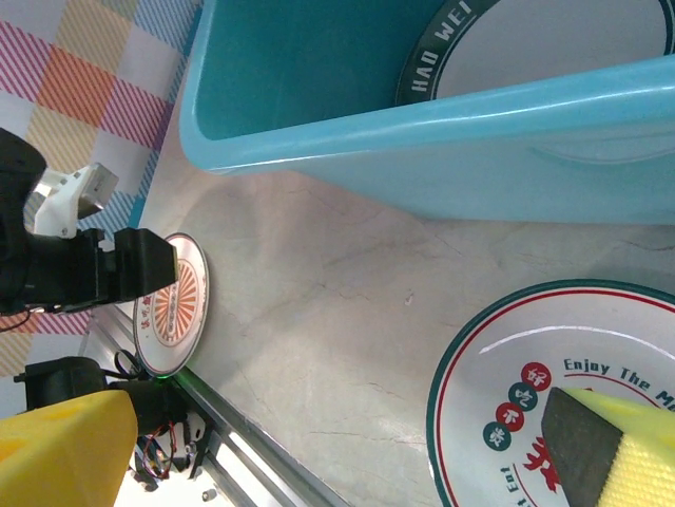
Prompt: How far are the fingers' ends from the bin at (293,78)?
Response: 0.216 m.

